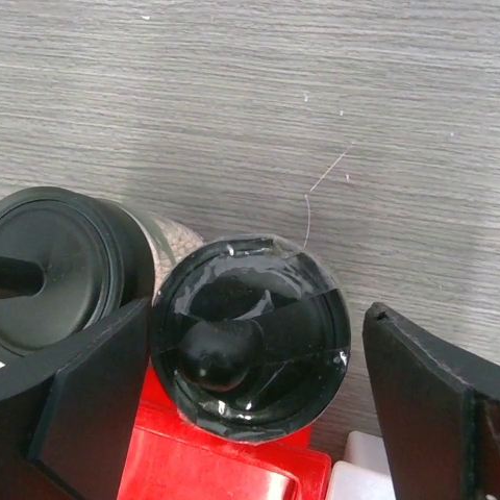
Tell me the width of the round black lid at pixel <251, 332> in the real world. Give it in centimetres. 5.9 cm
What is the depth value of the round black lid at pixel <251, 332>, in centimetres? 12.2 cm
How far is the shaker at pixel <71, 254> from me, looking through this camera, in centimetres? 14.2 cm
